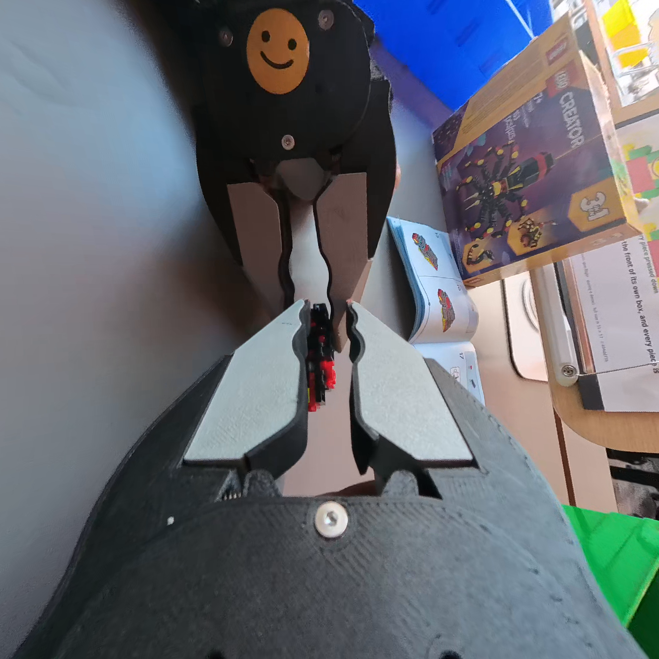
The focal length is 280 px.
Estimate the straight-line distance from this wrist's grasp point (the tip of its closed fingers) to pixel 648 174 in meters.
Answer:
0.362

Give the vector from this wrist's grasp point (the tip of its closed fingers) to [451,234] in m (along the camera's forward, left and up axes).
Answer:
(0.174, -0.145, 0.099)

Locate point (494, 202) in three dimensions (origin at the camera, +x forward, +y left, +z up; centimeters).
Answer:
(28.4, -17.0, 13.1)

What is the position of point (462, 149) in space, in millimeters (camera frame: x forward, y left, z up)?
(315, -152, 205)

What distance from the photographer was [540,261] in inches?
10.70

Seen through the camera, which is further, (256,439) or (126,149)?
(126,149)

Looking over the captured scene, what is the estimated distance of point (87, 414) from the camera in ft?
0.438

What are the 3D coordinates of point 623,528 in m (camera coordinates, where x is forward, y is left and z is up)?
(0.275, -0.292, -0.198)

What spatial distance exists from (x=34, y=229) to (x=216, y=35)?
12.3 cm

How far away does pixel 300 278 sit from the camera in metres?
0.212

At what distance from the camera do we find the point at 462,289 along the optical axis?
0.296 m

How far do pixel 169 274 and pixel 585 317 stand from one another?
374 mm

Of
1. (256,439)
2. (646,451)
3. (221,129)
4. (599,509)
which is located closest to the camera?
(256,439)

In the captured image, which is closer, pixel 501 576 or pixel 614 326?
pixel 501 576

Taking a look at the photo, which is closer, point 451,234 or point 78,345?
point 78,345

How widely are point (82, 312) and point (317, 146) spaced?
0.140 meters

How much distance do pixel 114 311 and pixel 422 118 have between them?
398 mm

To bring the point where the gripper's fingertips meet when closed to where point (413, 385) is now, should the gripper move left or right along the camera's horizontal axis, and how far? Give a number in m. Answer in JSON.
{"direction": "right", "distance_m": 0.026}

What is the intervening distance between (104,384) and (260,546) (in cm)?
13.7

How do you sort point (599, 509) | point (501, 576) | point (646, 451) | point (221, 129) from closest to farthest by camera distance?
1. point (501, 576)
2. point (221, 129)
3. point (646, 451)
4. point (599, 509)

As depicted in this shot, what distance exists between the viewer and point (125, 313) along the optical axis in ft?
0.488

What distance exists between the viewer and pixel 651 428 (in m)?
0.252

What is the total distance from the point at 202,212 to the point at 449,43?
362 millimetres

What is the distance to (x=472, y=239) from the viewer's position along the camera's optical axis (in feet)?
0.999

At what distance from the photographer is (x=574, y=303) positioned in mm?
285

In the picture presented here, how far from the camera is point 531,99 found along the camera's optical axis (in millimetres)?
257

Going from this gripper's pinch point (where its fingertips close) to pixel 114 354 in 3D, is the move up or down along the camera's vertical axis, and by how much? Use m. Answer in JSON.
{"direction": "down", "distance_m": 0.027}
